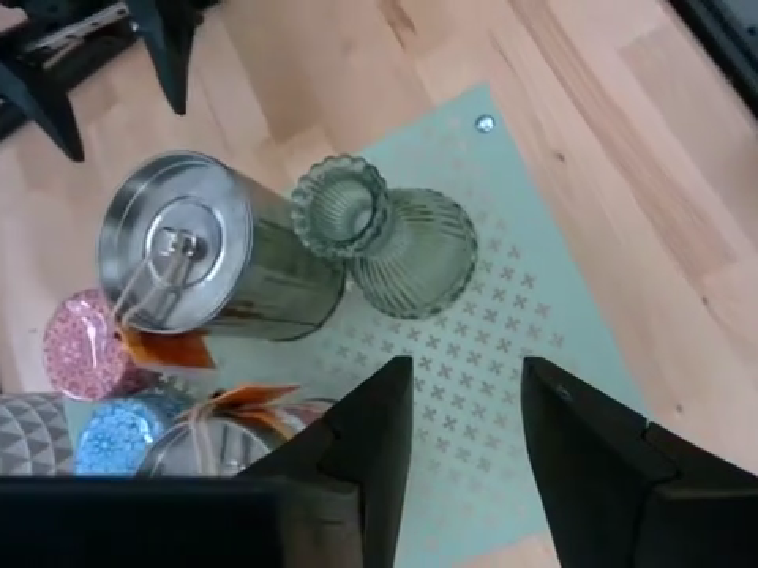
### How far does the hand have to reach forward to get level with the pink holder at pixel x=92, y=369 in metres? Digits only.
0.145

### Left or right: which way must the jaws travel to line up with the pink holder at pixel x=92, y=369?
left

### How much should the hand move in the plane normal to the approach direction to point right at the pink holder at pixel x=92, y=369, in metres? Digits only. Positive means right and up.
(-0.186, -0.079)

